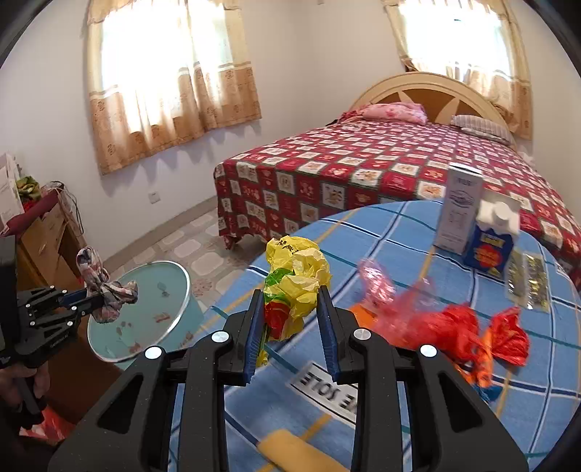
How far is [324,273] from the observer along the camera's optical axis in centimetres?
12.9

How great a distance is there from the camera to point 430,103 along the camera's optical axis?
1.616m

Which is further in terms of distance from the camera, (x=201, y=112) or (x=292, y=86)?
(x=292, y=86)

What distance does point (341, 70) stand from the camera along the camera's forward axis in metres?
2.063

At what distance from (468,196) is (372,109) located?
1.960 m

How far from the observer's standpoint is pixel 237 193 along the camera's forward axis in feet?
3.480

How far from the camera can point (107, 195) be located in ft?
4.023

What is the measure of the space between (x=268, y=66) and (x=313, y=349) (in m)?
2.579

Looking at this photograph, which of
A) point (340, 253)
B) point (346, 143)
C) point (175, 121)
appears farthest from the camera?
point (175, 121)

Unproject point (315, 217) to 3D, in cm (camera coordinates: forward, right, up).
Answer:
(78.1, 9.7, 7.2)

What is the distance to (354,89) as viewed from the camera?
210.7 centimetres

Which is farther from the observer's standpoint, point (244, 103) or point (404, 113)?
point (244, 103)

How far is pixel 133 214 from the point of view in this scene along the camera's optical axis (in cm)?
144.6

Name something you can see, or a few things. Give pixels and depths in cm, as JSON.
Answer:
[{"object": "blue checked table", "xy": [399, 232], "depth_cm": 33.1}, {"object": "crumpled yellow plastic bag", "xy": [294, 276], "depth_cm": 11.4}, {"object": "rag", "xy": [105, 291], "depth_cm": 19.6}]

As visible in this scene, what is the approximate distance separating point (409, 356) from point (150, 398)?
0.276 ft

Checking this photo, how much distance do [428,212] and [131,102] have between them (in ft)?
5.891

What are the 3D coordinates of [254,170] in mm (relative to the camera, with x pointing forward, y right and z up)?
(871, -133, 275)

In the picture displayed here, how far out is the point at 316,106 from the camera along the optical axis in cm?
254.1
